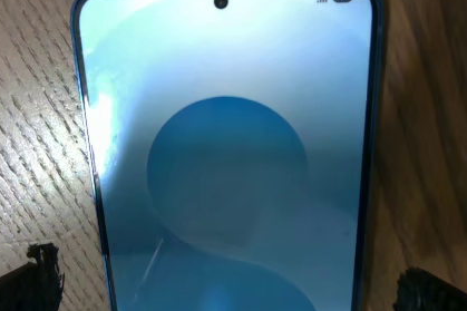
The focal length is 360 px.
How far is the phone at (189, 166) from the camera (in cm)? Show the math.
Actual size ≈ 7.9 cm
Endpoints: (91, 166), (370, 166)
Size in the image = 370 - 91 = 279 px
Distance = focal length · actual size / size in the image = 360 · 7.9 / 279 = 10.2 cm
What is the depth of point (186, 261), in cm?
11.1
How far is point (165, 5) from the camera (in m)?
0.09
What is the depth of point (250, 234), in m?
0.11
